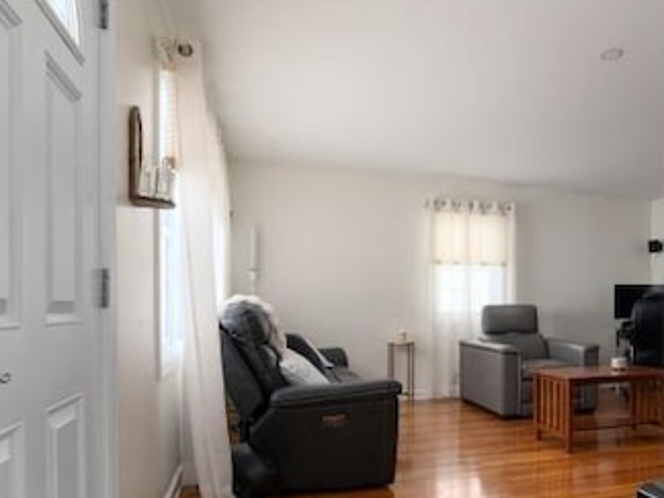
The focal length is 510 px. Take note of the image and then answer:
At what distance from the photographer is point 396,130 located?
419cm

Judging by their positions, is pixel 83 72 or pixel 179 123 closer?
pixel 83 72

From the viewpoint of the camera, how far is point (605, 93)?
3186 mm

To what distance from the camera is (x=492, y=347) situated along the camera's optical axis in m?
4.33

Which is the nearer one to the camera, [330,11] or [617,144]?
[330,11]

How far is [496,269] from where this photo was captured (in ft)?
17.8

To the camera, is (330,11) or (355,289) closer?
(330,11)

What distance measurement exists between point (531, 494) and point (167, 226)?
233 cm

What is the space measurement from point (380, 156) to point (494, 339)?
2.11 m

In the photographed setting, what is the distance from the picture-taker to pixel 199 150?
2.66 metres

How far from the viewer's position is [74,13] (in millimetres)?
1477

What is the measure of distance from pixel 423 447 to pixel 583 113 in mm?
2658

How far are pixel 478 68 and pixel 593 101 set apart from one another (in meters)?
0.95

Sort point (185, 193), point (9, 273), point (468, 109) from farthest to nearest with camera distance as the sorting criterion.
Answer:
point (468, 109) → point (185, 193) → point (9, 273)

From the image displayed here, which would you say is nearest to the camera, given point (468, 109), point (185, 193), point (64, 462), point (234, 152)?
point (64, 462)

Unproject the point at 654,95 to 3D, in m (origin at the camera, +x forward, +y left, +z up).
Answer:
(3.14, -2.14, 1.03)

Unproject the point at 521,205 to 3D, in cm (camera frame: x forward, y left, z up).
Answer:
(566, -221, 49)

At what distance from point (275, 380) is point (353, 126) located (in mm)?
2213

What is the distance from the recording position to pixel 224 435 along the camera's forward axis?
2.47 metres

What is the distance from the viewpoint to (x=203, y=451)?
7.97 ft

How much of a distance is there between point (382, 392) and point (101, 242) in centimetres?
157

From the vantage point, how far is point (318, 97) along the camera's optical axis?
3.70 meters

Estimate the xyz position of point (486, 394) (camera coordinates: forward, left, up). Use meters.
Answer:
(4.38, -1.42, -1.33)
